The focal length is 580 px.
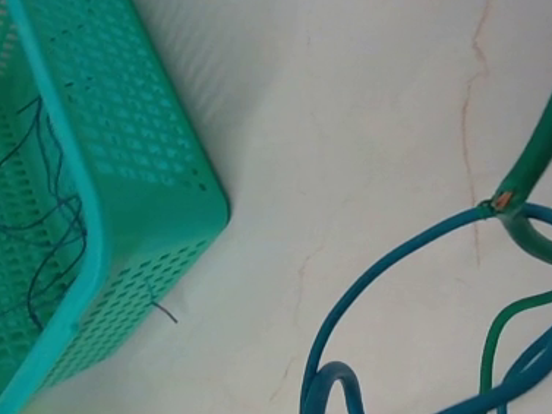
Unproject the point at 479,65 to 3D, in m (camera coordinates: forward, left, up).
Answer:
(0.220, -0.078, 0.054)

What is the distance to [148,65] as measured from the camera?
0.36 meters

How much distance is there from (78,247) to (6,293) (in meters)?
0.06

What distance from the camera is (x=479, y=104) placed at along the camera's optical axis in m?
0.22

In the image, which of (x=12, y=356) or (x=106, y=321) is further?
(x=12, y=356)

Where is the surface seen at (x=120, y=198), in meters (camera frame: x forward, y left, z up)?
(0.267, 0.070, 0.004)

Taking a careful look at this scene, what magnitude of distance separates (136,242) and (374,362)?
12.5 cm

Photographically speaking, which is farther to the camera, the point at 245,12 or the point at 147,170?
the point at 245,12

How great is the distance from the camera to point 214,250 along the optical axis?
354 mm

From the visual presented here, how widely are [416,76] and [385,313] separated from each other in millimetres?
105

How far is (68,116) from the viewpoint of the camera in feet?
0.84

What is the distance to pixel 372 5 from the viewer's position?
0.26m

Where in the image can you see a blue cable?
(382, 264)

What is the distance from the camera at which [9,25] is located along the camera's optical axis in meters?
0.51

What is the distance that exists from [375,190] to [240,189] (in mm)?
97

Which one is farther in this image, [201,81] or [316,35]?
[201,81]

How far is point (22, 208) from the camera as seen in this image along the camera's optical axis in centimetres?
49.8

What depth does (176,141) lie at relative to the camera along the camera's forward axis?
33.3cm
